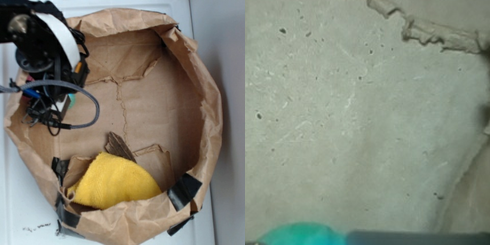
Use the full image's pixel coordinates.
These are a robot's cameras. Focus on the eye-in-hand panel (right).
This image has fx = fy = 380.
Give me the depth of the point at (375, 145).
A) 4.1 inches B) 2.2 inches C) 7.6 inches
A

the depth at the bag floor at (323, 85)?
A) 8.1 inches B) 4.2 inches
B

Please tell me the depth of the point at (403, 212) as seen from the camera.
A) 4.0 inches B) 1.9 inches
A

